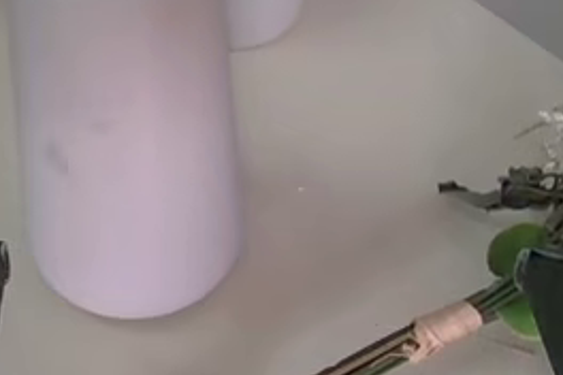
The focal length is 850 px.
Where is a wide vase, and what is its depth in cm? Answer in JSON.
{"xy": [124, 103], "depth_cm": 23.5}
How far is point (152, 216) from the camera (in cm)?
26.6
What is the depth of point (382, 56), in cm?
40.3
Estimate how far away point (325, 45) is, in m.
0.41
